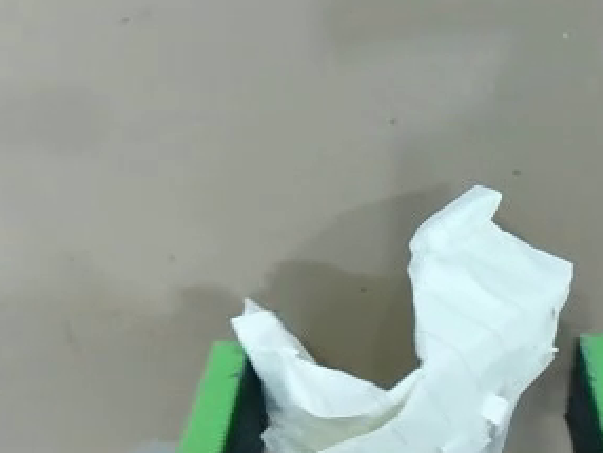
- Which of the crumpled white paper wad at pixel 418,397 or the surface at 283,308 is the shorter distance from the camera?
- The crumpled white paper wad at pixel 418,397.
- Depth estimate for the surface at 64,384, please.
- 0.194 m.
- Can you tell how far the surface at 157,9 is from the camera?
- 0.156 m.
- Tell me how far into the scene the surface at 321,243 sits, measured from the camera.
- 0.161 m.
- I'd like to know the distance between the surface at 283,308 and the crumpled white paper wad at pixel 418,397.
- 0.056 m.
